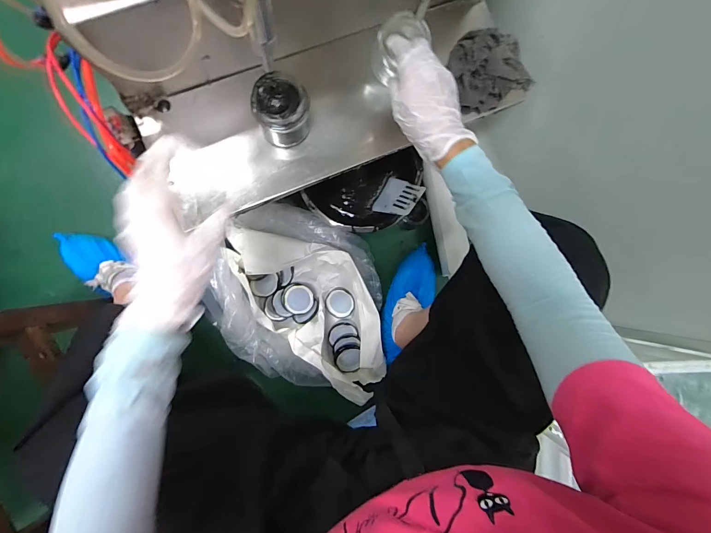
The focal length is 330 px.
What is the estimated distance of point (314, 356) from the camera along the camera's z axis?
630mm

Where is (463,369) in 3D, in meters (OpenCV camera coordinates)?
(0.144, 0.137, 0.445)

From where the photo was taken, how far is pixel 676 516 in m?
0.17

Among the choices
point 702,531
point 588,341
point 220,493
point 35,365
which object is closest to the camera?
point 702,531

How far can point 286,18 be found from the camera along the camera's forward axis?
46.2 centimetres

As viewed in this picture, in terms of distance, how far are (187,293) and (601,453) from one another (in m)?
0.32

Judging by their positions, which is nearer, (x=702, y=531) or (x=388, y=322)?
(x=702, y=531)

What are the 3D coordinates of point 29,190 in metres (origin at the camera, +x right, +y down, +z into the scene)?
(-0.741, -0.172, 0.759)

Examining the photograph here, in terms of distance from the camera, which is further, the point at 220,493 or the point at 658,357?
the point at 658,357

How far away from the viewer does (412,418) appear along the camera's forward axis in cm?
48.1

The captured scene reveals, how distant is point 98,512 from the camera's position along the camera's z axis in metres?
0.24

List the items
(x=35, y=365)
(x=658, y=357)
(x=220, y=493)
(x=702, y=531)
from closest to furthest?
(x=702, y=531), (x=220, y=493), (x=35, y=365), (x=658, y=357)

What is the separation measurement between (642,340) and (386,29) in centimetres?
69.1

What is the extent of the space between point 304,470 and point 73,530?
10.05 inches

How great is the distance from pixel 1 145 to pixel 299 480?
959mm

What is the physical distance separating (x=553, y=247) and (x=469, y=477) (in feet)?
0.73

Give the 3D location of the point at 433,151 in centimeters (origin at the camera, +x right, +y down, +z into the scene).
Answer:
(8.2, -12.2, 35.4)

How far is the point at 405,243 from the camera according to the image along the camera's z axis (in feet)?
2.56

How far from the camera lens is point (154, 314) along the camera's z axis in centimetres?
26.7

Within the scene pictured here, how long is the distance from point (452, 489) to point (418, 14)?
44.1cm

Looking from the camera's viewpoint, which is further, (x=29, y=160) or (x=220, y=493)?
(x=29, y=160)

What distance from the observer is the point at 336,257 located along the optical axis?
685 millimetres

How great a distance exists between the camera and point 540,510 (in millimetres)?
213
